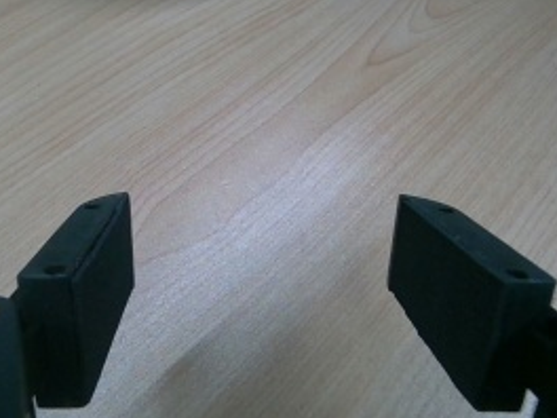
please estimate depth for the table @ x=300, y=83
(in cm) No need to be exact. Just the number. 19
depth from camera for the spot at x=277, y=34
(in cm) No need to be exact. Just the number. 21
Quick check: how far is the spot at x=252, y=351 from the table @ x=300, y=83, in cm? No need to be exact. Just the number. 11
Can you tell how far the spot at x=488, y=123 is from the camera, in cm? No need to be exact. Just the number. 18
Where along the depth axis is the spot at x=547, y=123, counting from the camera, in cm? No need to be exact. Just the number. 18
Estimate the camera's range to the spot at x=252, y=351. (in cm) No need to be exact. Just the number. 12
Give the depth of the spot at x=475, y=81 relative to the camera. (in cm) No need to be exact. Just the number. 19
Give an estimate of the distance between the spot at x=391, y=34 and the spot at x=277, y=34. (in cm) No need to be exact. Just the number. 5
